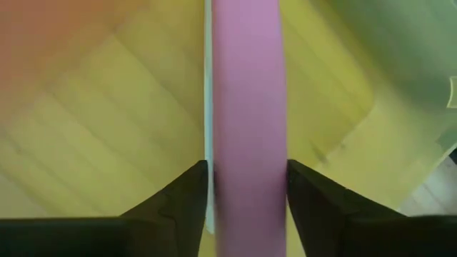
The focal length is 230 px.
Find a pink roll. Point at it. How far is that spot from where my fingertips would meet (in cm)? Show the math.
Where the fingertips would meet: at (249, 169), depth ≈ 10.9 cm
Pink roll: at (248, 58), depth ≈ 9.5 cm
Forward = object depth − fingertip depth = 9.5 − 10.9 = -1.4 cm
Right of the fingertips ≈ -0.2 cm
Down from the fingertips ≈ -4.8 cm
Distance = √(forward² + right² + down²) = √((-1.4)² + (-0.2)² + (-4.8)²) = 5.0 cm
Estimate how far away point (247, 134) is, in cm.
9.3
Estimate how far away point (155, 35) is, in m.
0.155
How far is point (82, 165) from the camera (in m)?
0.154
